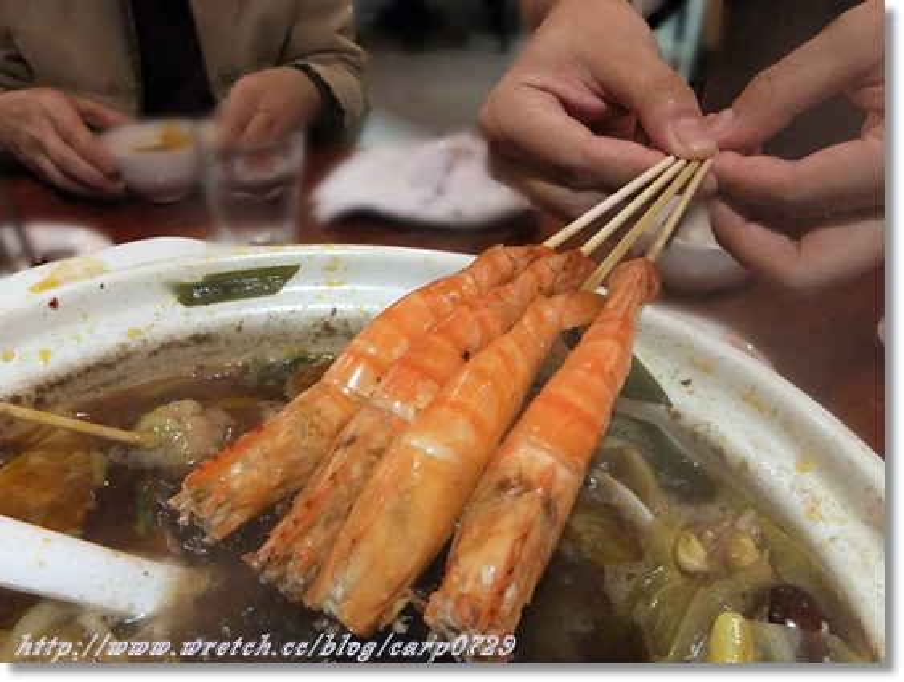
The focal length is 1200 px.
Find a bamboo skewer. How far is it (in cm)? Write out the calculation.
Pixel: (647, 219)
Endpoints: (583, 252), (713, 158)
Size in the image = √((713 - 583)² + (252 - 158)²) = 160 px
Actual size ≈ 5.3 cm
Distance = focal length · actual size / size in the image = 1200 · 5.3 / 160 = 39.8 cm
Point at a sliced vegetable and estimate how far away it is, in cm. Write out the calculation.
Pixel: (235, 284)
Endpoints: (177, 296), (297, 270)
Size in the image = √((297 - 177)² + (296 - 270)²) = 123 px
Actual size ≈ 4.8 cm
Distance = focal length · actual size / size in the image = 1200 · 4.8 / 123 = 46.8 cm
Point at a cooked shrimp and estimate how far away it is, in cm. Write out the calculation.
Pixel: (540, 474)
Endpoints: (456, 631), (646, 259)
Size in the image = √((646 - 456)² + (631 - 259)²) = 418 px
Actual size ≈ 12.7 cm
Distance = focal length · actual size / size in the image = 1200 · 12.7 / 418 = 36.5 cm
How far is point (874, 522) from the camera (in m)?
0.388
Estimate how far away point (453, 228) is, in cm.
47.2
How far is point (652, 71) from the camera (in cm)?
38.2
